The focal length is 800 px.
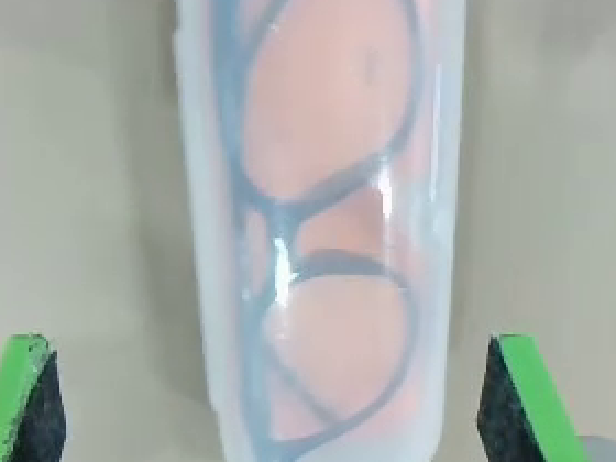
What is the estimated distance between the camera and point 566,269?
0.733 ft

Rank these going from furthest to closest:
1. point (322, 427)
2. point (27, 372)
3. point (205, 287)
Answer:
point (322, 427), point (205, 287), point (27, 372)

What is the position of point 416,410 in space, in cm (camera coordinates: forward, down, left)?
(24.2, 5.6, -3.3)

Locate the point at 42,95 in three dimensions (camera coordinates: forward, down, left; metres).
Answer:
(0.186, -0.032, 0.065)

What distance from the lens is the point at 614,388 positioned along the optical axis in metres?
0.248

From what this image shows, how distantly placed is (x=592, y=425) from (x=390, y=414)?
0.240 feet

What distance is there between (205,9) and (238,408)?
0.119 metres

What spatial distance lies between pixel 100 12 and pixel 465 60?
3.54 inches

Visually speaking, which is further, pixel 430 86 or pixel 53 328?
pixel 53 328

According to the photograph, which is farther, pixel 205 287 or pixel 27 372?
pixel 205 287

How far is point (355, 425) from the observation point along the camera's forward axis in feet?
0.796

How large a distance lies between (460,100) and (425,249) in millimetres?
43

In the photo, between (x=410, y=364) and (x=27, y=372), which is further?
(x=410, y=364)

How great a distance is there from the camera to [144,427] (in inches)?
9.30

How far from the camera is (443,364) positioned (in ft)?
0.762

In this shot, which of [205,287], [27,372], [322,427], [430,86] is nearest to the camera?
[27,372]

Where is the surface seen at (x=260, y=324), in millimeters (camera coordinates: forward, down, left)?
(221, 26, 13)

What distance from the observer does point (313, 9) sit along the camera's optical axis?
0.182 meters

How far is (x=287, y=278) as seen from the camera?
0.215 meters

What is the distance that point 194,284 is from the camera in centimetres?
21.4

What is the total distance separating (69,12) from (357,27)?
0.226 ft

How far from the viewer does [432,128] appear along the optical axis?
0.653 ft

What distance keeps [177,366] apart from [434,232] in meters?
0.083
